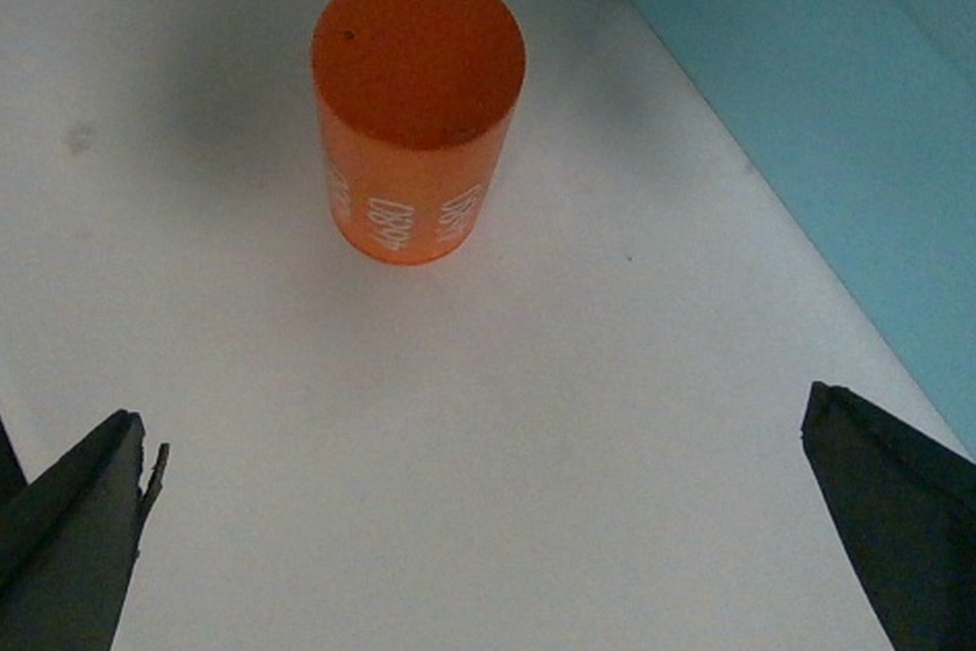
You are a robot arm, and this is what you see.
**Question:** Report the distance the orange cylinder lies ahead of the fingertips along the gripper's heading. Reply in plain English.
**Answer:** 3.6 inches or so.

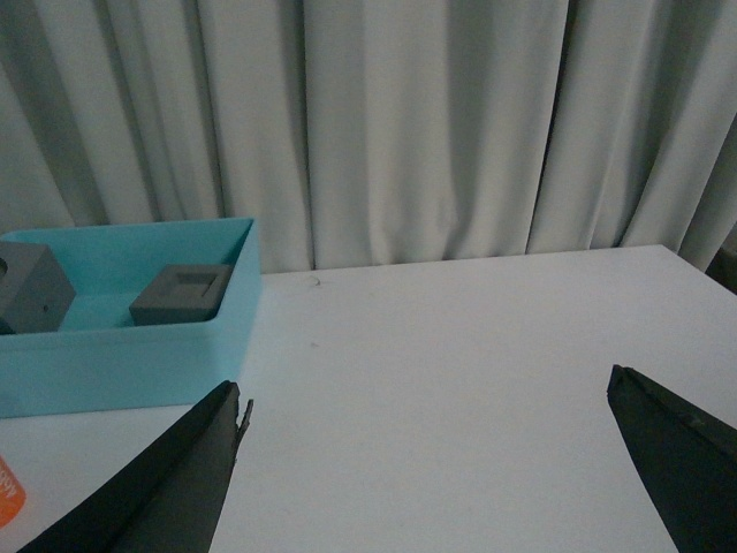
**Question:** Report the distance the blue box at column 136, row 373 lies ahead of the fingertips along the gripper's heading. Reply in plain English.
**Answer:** 9.9 inches or so.

